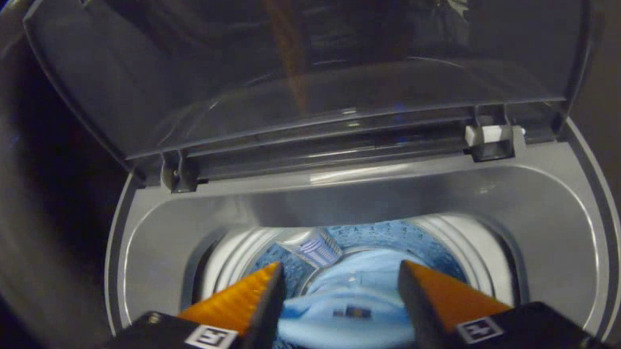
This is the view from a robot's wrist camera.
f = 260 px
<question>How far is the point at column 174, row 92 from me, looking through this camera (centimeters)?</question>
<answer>16cm.</answer>
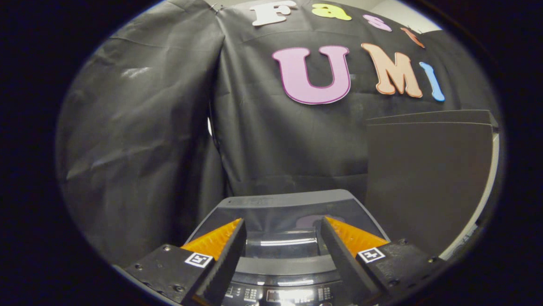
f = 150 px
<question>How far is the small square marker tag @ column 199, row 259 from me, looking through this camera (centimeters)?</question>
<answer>6cm.</answer>
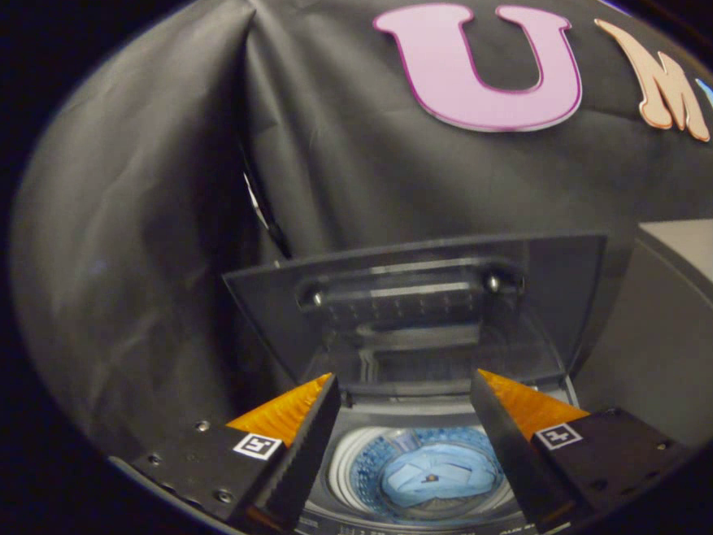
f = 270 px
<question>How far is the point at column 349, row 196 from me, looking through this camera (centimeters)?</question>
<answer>40cm.</answer>
